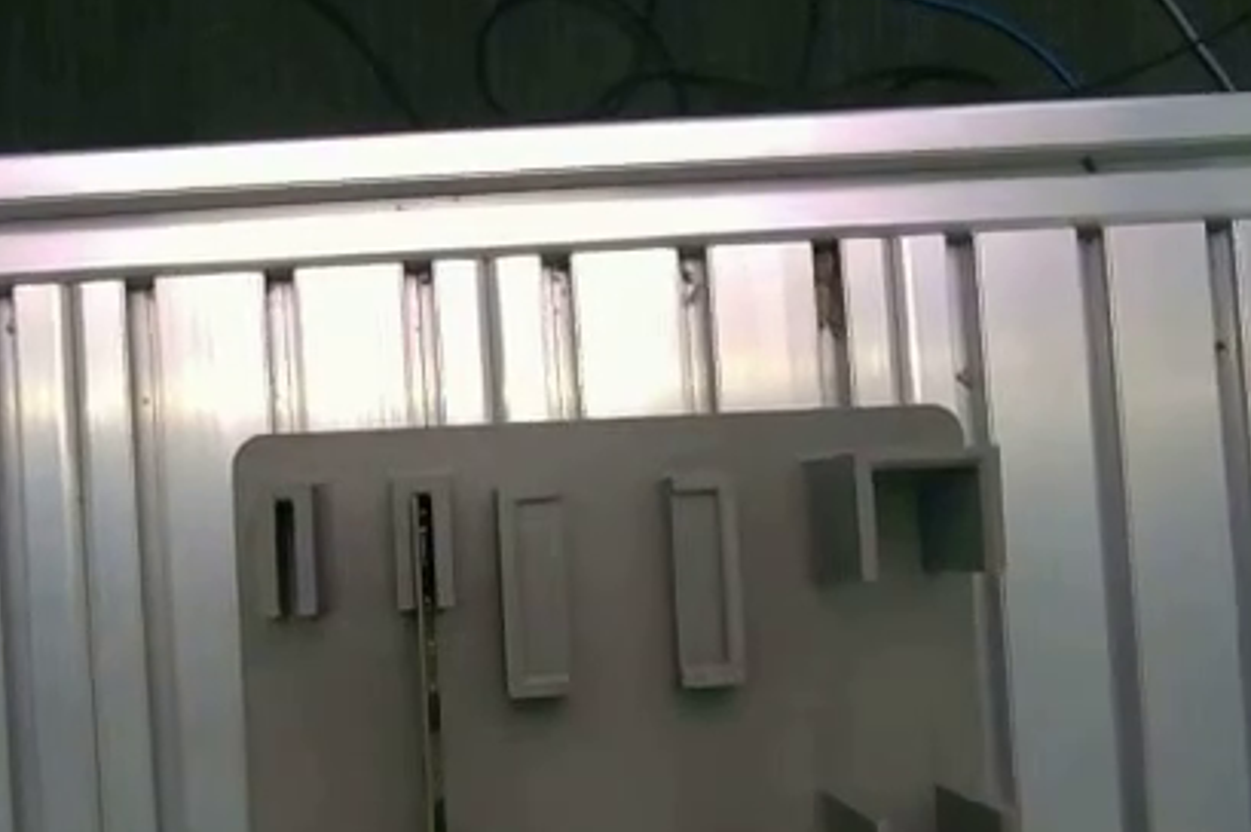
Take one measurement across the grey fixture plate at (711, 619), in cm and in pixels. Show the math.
Actual span: about 20.6 cm
Opposite edges: (256, 825), (986, 791)
Span in the image = sqrt((986 - 256)^2 + (825 - 791)^2) = 731 px
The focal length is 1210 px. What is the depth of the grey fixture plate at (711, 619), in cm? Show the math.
Depth = focal length * actual span / span in the image = 1210 * 20.6 / 731 = 34.1 cm
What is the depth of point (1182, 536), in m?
0.354
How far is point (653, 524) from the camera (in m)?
0.339
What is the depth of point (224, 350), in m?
0.346
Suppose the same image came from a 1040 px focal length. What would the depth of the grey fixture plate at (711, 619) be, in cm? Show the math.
Depth = focal length * actual span / span in the image = 1040 * 20.6 / 731 = 29.3 cm
